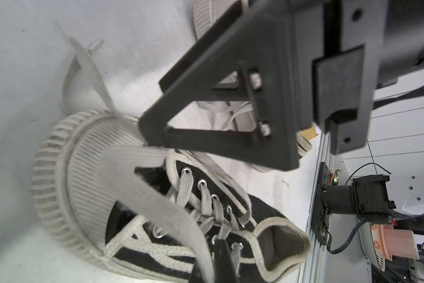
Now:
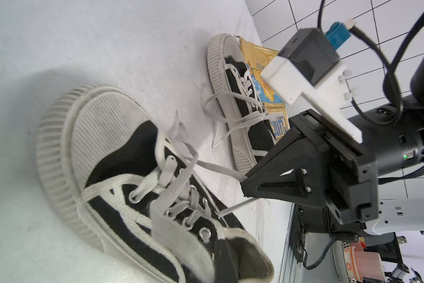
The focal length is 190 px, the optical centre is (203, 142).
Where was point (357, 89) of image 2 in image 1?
hidden
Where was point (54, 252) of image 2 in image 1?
[24, 271]
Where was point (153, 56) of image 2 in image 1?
[138, 23]
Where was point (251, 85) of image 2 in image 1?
hidden
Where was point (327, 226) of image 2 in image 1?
[355, 206]
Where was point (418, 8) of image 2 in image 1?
out of view
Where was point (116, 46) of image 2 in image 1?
[87, 12]
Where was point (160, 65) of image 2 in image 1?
[148, 33]
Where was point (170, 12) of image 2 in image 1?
out of view
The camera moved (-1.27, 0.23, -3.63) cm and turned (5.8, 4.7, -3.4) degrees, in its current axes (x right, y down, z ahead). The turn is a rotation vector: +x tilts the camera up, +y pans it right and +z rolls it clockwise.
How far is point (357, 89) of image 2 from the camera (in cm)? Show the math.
In image 1: hidden, so can't triangulate
Estimated depth ~ 52.2 cm
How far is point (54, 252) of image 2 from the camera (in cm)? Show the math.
In image 1: (24, 271)
Lens distortion: small, but non-square pixels can throw off triangulation
Estimated depth ~ 12.7 cm
